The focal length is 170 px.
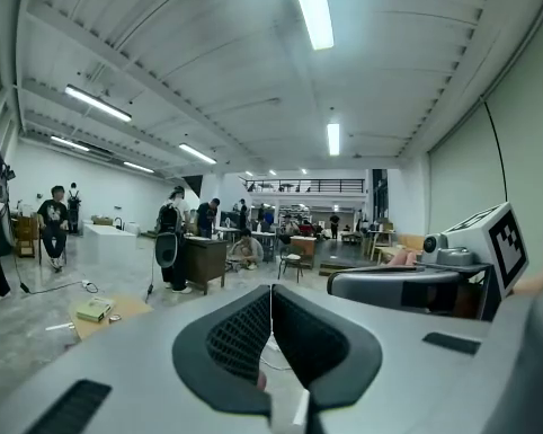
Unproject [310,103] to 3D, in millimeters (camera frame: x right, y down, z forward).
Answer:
(560, -1605, 2091)

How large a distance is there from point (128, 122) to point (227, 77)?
2730 millimetres

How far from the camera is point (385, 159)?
390.6 cm

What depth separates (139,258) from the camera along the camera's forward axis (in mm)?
3285

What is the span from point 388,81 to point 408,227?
10.357ft

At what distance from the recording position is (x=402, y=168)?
367.0cm

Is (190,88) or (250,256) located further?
(250,256)

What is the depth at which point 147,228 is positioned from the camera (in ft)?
17.96

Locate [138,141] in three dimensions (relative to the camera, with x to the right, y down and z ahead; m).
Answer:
(-3.684, -2.013, 3.706)

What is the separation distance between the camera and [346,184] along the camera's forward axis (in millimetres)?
5808

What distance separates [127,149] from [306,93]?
555.1cm

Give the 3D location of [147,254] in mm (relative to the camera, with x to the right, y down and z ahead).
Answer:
(-3155, 1003, 3778)

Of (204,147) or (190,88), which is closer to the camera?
(190,88)

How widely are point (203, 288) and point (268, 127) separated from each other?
10.293 feet

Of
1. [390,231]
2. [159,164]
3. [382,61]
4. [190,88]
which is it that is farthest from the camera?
[159,164]

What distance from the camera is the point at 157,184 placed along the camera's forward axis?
5504 millimetres

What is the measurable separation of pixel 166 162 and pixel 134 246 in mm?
3319

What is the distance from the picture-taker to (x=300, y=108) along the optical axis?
2.47m

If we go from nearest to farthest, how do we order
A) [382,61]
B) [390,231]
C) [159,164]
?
[382,61]
[390,231]
[159,164]

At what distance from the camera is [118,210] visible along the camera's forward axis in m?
4.77

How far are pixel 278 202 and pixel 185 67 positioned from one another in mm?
4755

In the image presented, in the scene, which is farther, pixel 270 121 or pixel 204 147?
pixel 204 147

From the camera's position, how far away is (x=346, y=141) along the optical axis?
3.42 m
